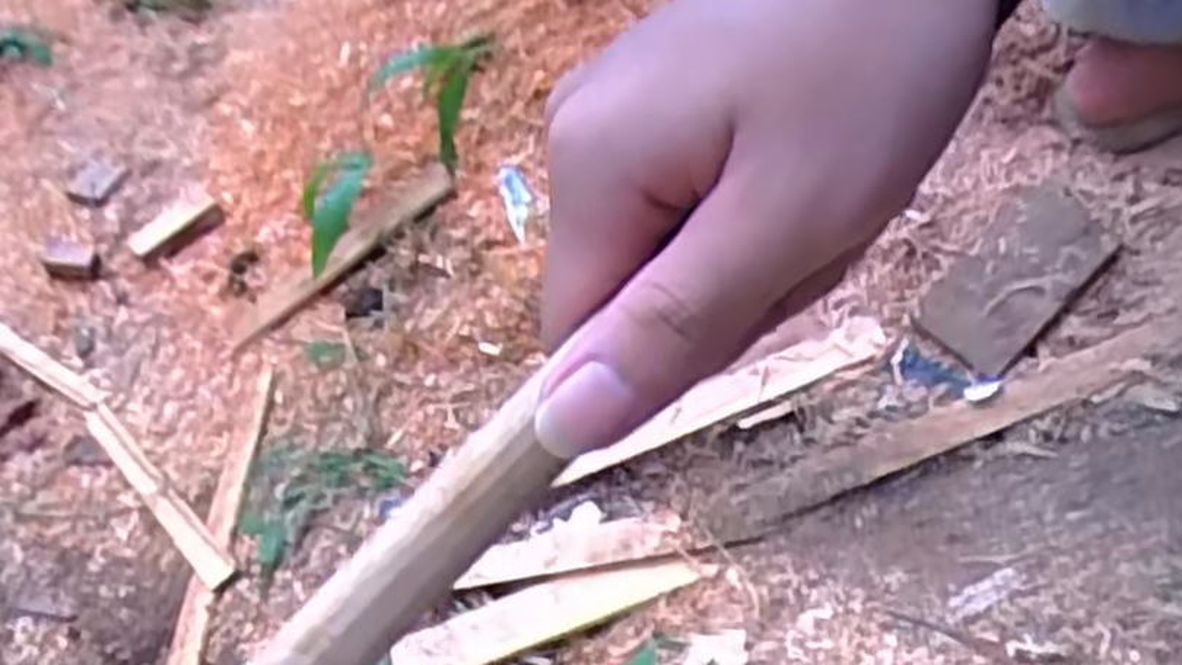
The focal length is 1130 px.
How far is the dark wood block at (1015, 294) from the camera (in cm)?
84.6
